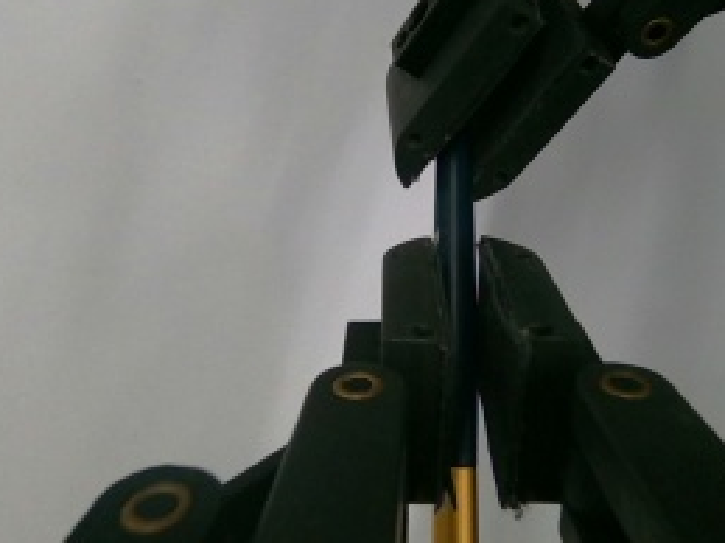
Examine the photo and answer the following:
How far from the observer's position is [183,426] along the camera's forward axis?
175mm

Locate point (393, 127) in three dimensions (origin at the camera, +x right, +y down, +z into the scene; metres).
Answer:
(0.006, -0.027, 0.114)

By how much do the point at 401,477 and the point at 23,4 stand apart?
0.226 m

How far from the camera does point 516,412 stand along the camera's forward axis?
78 millimetres

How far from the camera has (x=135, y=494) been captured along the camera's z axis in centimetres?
6.1

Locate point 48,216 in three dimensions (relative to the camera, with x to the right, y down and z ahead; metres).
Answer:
(-0.097, -0.017, 0.193)

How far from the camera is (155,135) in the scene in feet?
0.655

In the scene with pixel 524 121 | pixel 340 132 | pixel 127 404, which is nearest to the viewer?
pixel 524 121

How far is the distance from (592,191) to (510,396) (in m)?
0.132

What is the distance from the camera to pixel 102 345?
0.182 m

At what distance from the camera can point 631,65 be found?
8.03 inches

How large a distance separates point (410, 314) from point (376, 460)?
26mm

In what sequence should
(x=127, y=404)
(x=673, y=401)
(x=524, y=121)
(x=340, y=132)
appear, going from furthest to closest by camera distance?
1. (x=340, y=132)
2. (x=127, y=404)
3. (x=524, y=121)
4. (x=673, y=401)

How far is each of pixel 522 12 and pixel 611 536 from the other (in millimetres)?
75

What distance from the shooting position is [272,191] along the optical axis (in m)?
0.194

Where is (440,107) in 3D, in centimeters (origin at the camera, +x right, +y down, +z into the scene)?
(1.4, -2.9, 10.8)

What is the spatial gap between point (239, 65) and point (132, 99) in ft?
0.120

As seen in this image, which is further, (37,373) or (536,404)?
(37,373)

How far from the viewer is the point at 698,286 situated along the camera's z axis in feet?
0.601

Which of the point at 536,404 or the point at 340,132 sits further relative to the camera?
the point at 340,132

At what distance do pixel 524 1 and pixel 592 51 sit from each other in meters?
0.016

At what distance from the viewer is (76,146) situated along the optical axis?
19.9 cm

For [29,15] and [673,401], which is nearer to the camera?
[673,401]
